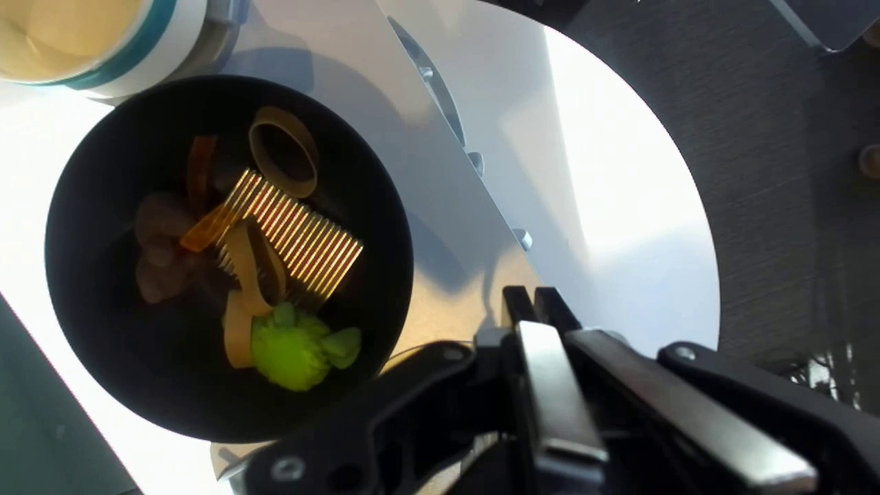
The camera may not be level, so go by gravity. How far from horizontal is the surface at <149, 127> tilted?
59°

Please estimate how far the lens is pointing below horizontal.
84°

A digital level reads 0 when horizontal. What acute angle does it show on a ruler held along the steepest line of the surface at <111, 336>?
76°

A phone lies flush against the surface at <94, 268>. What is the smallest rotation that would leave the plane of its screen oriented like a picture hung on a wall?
13°

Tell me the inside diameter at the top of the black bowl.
15.7 centimetres

